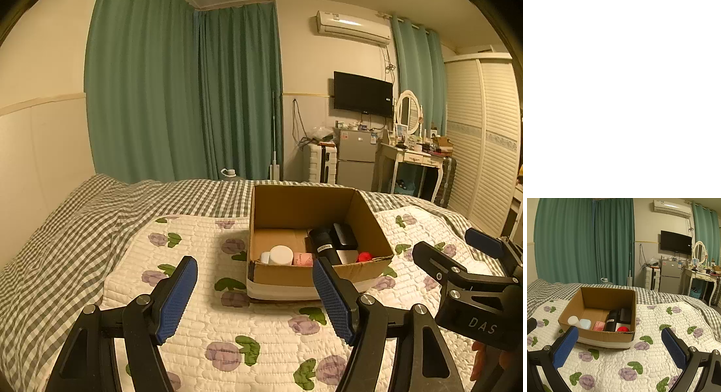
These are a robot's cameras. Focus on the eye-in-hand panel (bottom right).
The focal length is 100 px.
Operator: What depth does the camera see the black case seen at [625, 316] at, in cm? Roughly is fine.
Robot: 35
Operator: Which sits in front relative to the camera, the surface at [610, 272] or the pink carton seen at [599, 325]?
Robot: pink carton seen at [599, 325]
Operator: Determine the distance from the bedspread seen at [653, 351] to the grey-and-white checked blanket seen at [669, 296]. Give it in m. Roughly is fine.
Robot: 0.37
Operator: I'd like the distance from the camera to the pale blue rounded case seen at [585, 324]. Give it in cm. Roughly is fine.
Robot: 33
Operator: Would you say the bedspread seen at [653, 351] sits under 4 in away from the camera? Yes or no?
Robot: No.
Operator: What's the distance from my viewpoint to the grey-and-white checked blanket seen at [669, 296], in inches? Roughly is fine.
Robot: 21
